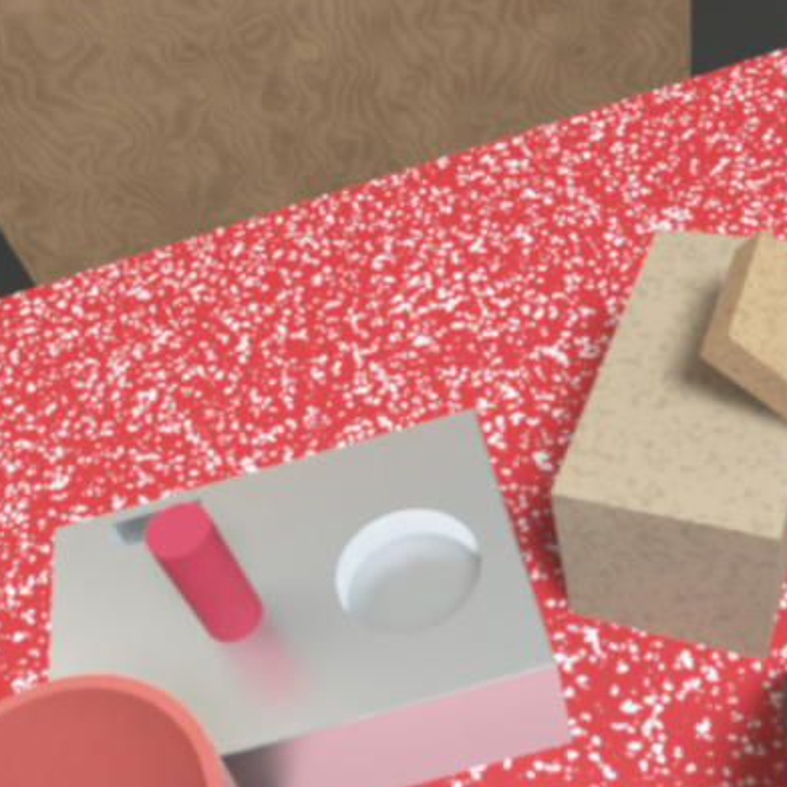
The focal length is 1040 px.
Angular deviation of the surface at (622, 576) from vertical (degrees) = 0
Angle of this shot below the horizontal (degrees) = 45
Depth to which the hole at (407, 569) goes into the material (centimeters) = 1.2
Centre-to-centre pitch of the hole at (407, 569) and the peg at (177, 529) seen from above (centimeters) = 5.1
